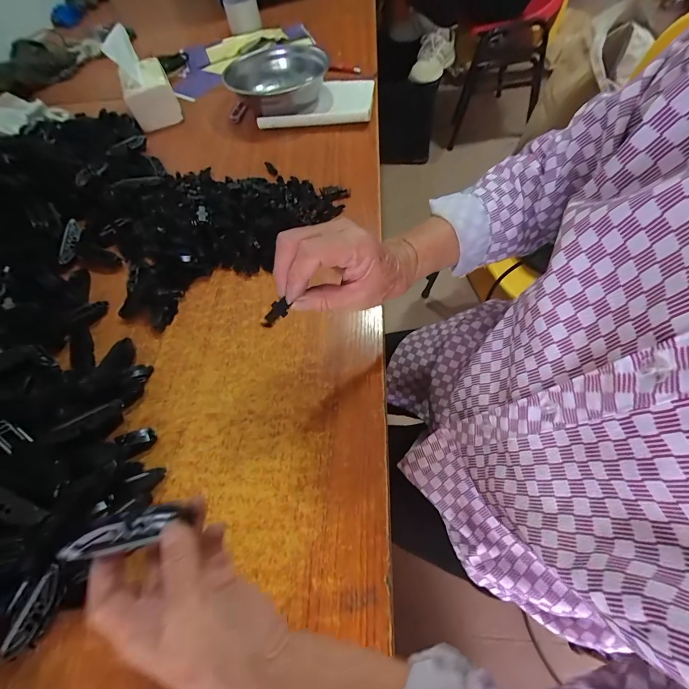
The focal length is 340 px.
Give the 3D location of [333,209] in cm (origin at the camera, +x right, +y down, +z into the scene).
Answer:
(-1.7, -20.5, 51.3)

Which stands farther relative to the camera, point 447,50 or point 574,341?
point 447,50

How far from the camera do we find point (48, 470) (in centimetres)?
32.7

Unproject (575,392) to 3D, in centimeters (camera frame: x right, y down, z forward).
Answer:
(14.5, 3.0, 21.3)

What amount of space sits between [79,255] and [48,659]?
480 millimetres

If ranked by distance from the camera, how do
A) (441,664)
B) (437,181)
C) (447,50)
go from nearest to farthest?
(441,664) → (447,50) → (437,181)

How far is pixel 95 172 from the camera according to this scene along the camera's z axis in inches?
22.47

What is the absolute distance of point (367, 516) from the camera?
0.316 m

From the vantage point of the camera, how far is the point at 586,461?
0.210 m

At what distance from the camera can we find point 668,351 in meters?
0.159

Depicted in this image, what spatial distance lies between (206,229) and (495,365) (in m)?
0.409

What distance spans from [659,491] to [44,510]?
45.5 centimetres

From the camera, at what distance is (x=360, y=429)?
1.153ft

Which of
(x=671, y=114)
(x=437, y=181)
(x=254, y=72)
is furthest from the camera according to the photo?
(x=437, y=181)

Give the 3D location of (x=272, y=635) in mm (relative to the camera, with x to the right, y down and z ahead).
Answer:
(-44, 179, 208)

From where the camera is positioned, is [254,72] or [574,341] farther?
[254,72]

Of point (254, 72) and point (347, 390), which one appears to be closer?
point (347, 390)

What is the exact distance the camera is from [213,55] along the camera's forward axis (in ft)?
2.620

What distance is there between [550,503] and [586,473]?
0.113 feet

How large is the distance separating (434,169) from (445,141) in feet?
0.370

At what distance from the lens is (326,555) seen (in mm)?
304

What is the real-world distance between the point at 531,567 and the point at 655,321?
0.280 meters

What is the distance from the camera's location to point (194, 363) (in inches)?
16.33
